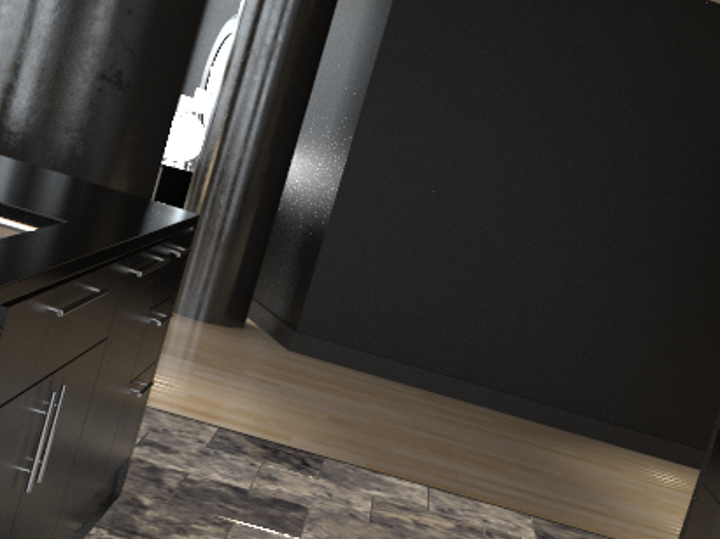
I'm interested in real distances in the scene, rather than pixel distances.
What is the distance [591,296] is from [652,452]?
1.04 metres

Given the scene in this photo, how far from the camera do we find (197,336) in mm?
8953

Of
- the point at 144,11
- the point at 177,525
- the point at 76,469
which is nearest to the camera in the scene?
the point at 76,469

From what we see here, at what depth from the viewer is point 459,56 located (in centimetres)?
921

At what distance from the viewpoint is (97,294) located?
3.11m

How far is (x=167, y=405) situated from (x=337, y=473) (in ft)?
5.20

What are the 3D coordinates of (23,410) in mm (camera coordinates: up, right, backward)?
(-255, -599, -2844)

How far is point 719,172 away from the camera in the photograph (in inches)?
362

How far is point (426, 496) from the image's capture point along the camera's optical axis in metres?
5.62

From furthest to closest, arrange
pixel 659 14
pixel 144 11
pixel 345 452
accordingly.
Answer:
pixel 659 14 > pixel 345 452 > pixel 144 11

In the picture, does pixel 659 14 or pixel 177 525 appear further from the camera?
pixel 659 14

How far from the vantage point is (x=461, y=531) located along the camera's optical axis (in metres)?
5.25

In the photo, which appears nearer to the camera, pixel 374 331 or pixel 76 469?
pixel 76 469

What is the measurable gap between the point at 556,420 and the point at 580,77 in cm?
208

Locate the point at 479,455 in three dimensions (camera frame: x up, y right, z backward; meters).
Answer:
(-0.95, 0.61, -7.83)

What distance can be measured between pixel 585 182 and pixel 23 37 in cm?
455

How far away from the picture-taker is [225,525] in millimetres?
4539

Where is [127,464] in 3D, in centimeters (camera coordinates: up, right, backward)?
(-56, -67, -452)

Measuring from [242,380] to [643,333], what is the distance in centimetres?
265

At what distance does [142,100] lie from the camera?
225 inches

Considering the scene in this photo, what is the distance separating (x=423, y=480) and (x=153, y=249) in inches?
131

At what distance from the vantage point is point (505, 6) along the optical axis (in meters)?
9.17
